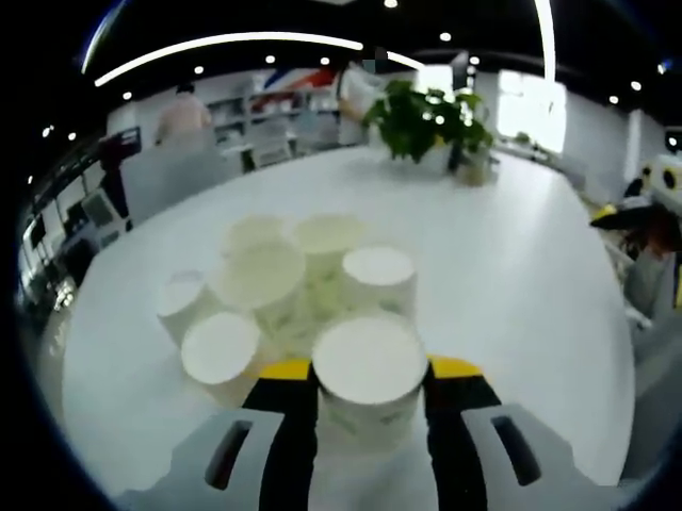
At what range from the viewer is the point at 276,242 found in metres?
0.180

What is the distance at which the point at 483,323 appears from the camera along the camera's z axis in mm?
207

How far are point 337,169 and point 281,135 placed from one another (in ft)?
7.632

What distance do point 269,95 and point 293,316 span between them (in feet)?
17.781

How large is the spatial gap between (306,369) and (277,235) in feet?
0.434

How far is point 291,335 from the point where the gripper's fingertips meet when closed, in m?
0.061

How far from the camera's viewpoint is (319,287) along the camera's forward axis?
180 millimetres

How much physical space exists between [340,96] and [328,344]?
1.517 m

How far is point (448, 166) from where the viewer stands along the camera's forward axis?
2.206 feet

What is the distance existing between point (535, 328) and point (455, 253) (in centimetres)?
15.5

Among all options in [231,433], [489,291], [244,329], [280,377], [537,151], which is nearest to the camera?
[231,433]

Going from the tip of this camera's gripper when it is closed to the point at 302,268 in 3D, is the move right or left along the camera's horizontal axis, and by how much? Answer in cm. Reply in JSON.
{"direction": "left", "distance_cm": 4.1}

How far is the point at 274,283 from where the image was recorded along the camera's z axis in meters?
0.143

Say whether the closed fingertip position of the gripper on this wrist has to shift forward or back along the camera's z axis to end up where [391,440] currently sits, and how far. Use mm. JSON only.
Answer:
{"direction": "back", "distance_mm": 19}

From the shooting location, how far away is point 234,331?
4.26 inches

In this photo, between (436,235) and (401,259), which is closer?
(401,259)

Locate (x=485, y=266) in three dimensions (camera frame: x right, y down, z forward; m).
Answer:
(0.166, 0.006, 0.282)

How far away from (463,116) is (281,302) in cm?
63.2

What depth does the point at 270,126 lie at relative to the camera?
231.7cm

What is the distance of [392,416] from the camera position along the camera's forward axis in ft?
0.280

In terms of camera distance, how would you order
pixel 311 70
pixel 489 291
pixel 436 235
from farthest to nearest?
1. pixel 311 70
2. pixel 436 235
3. pixel 489 291

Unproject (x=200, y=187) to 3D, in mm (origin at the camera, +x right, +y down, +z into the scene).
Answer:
(-644, -292, 687)

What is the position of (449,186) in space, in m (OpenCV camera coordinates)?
(0.229, -0.204, 0.563)

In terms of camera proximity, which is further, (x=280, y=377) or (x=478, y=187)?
(x=478, y=187)

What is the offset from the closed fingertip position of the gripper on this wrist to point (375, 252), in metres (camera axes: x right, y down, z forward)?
(0.011, -0.057, 0.045)

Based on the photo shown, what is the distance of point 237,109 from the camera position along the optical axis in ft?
10.834

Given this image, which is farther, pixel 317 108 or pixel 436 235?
pixel 317 108
